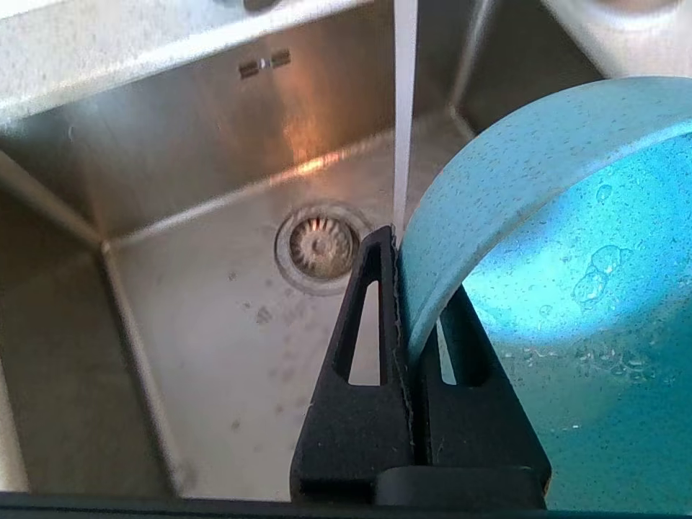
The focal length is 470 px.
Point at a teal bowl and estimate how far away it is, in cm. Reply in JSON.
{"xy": [590, 215], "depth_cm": 14.6}
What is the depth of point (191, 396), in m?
0.498
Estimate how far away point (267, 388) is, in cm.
50.5
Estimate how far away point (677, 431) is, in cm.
13.6
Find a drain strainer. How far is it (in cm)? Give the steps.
Pixel: (324, 228)
Opposite edges: (298, 288), (336, 202)
Apparent size = √((336 - 298)² + (288 - 202)²) = 94 px
True size ≈ 12.1 cm
Distance from the camera = focal length × true size / apparent size = 470 × 12.1 / 94 = 60.5 cm
